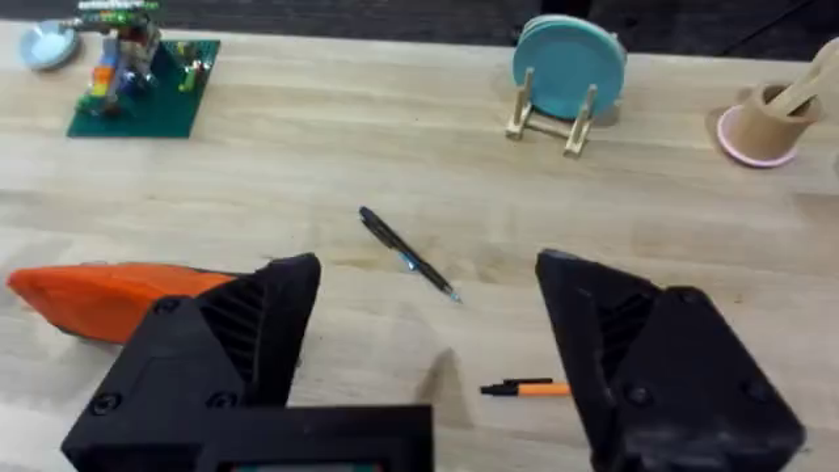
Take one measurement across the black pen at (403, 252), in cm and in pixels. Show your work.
True span ~ 14.1 cm
Edge pixels: (359, 211), (457, 302)
Span in pixels = sqrt((457 - 359)**2 + (302 - 211)**2) = 134 px
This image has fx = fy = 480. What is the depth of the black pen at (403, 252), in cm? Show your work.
Distance = focal length * true span / span in pixels = 480 * 14.1 / 134 = 50.5 cm
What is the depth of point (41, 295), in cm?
43.0
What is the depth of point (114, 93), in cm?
54.2
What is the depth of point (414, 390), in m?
0.438
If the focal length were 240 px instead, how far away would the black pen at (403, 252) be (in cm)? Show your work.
Distance = focal length * true span / span in pixels = 240 * 14.1 / 134 = 25.3 cm
